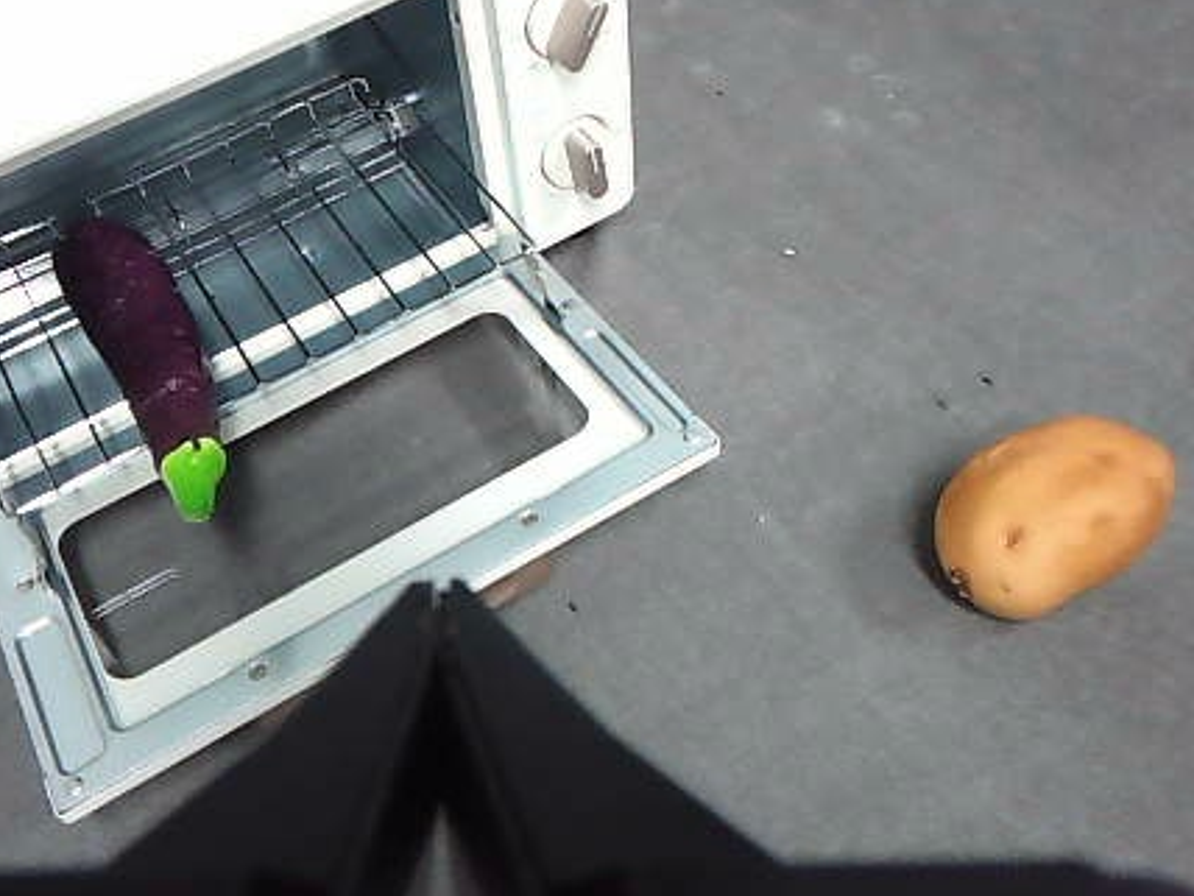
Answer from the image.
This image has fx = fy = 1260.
Measured along its longest side, the potato is about 4 inches.
In camera coordinates, the potato has a depth of 18 inches.
From the lens, the tabletop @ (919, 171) is about 26 inches away.
